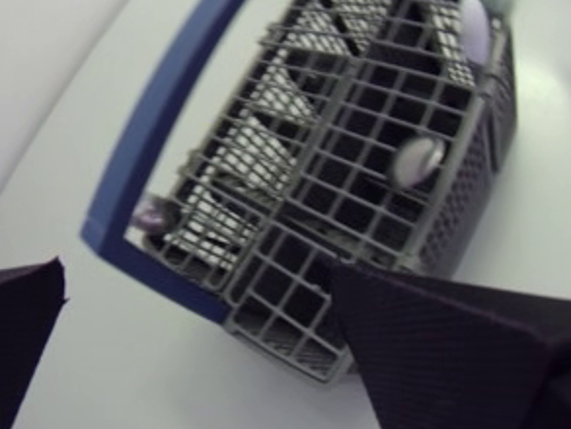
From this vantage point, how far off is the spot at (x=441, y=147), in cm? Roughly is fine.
Approximately 20 centimetres.
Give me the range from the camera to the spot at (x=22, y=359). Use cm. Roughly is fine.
Approximately 8 centimetres.
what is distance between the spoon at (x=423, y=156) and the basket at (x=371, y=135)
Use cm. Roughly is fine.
Approximately 3 centimetres.
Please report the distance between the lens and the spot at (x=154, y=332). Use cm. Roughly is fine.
Approximately 38 centimetres.
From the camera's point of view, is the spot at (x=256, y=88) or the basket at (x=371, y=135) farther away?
The spot at (x=256, y=88).
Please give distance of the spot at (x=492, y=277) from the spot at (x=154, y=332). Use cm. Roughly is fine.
Approximately 28 centimetres.
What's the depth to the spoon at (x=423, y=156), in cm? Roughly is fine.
Approximately 20 centimetres.
